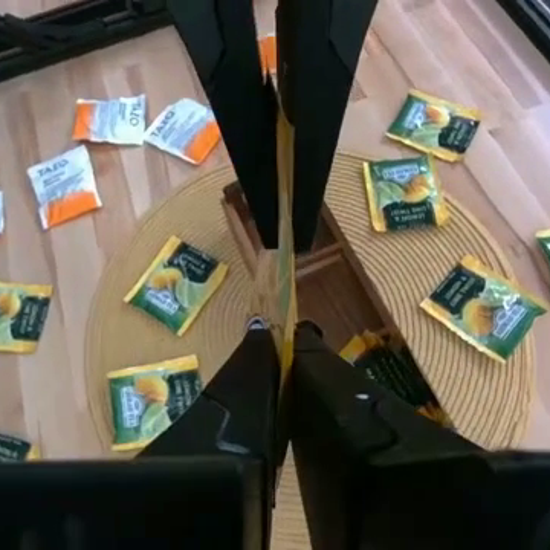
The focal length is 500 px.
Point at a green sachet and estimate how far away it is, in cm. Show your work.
Position in the image: (478, 303)
Endpoints: (446, 278), (523, 335)
Apparent size = sqrt((523 - 446)^2 + (335 - 278)^2) = 96 px
True size ≈ 7.2 cm
Depth = focal length * true size / apparent size = 500 * 7.2 / 96 = 37.5 cm
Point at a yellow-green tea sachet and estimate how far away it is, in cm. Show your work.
Position in the image: (404, 193)
Endpoints: (368, 198), (440, 189)
Apparent size = sqrt((440 - 368)^2 + (198 - 189)^2) = 73 px
True size ≈ 6.5 cm
Depth = focal length * true size / apparent size = 500 * 6.5 / 73 = 44.5 cm
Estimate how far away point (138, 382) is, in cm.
41.1
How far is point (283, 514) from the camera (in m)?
0.360
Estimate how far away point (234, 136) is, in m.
0.095
